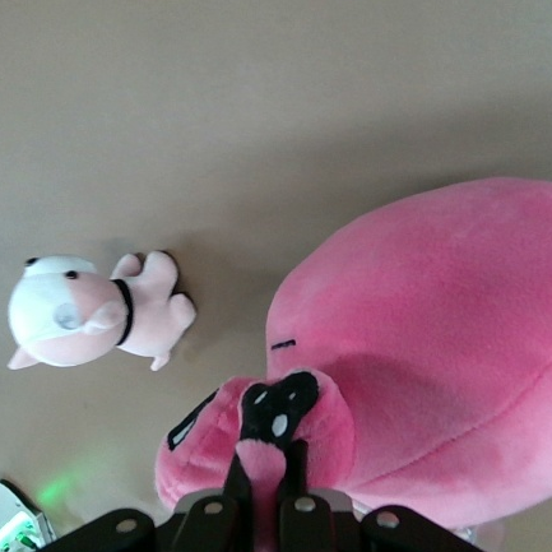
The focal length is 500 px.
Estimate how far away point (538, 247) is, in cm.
21.7
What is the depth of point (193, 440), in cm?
16.6
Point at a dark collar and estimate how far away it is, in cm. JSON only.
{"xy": [120, 283], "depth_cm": 53.1}
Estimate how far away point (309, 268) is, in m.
0.25
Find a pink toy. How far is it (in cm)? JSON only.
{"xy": [69, 312], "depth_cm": 45.6}
